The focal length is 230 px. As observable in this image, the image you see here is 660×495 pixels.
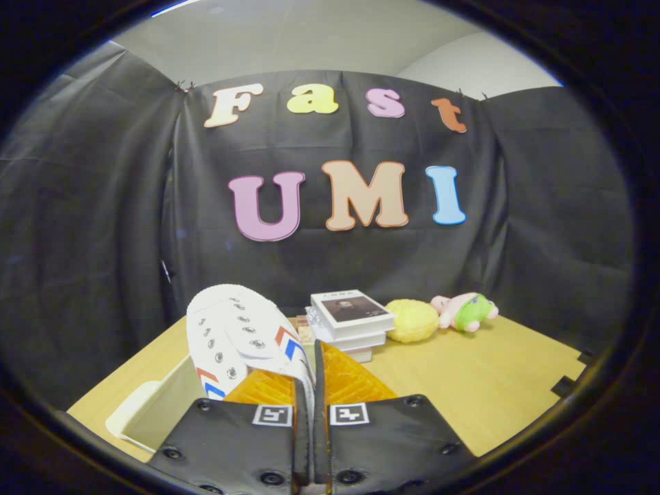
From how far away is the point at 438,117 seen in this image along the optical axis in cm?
96.2

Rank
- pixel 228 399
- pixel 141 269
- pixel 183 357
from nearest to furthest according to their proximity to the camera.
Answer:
pixel 228 399
pixel 183 357
pixel 141 269

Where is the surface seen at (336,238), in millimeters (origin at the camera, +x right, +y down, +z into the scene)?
(29, -46, 974)

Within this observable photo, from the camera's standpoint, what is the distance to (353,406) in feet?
0.20

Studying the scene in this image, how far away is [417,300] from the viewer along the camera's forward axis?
993mm

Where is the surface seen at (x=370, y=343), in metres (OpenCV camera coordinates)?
(0.103, 0.267, 0.500)

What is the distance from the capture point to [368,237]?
0.99 metres

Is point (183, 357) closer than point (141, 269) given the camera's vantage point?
Yes

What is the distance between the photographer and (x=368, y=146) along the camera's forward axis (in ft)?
3.13

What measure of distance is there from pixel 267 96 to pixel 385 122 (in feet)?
2.02

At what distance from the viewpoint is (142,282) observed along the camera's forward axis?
658 millimetres

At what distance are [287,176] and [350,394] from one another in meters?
0.95

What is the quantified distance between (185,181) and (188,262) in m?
0.42

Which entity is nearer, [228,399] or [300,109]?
[228,399]

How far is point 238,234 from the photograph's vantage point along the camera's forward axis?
0.91 metres

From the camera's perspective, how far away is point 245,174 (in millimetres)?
890

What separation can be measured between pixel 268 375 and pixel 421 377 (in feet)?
1.56
